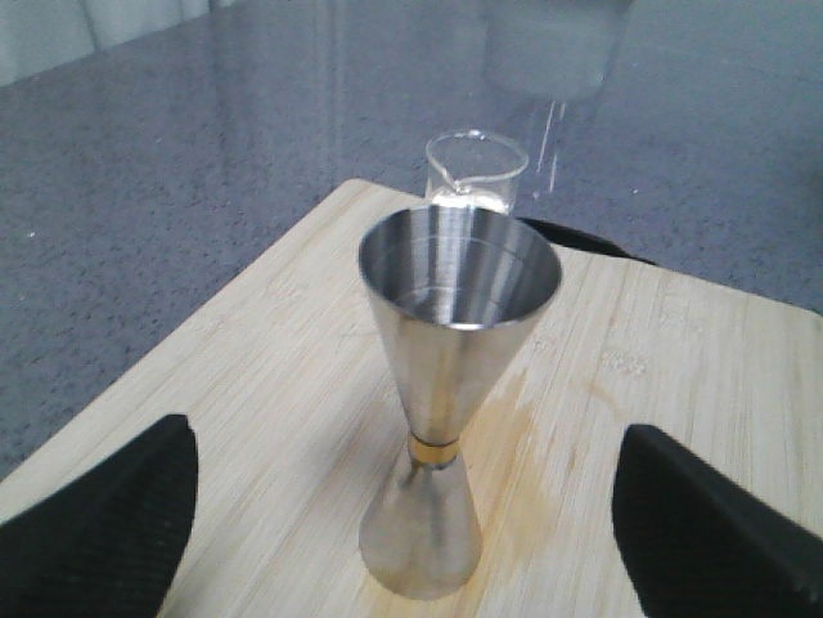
The Euclidean distance from the gripper fingertips to the jigger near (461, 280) is 2.5 inches.
